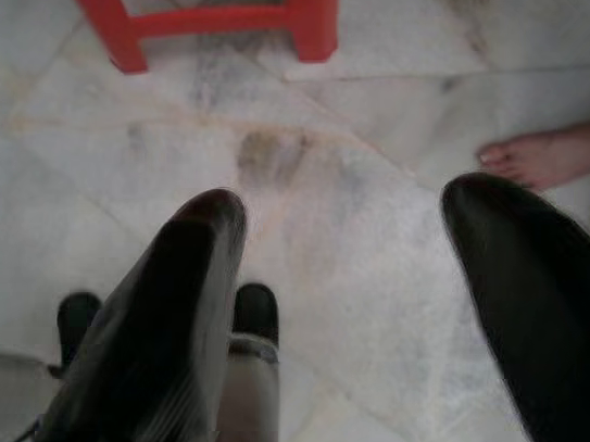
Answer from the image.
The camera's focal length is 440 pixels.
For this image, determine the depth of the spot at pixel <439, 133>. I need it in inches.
25.6
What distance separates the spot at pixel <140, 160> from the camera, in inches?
25.2
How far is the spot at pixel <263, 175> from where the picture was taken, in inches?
25.4
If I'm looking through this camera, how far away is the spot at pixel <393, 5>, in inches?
25.5
